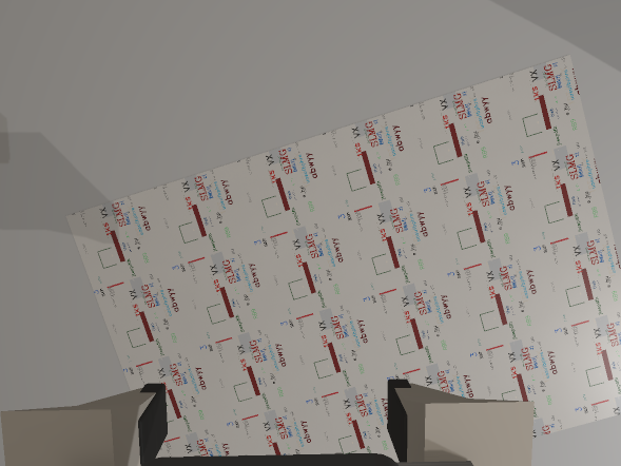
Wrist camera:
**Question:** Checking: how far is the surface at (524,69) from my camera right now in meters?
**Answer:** 0.263 m

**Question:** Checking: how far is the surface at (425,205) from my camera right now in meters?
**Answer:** 0.271 m

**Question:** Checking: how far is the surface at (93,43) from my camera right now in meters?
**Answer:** 0.262 m

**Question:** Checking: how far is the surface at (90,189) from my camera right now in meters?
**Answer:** 0.271 m

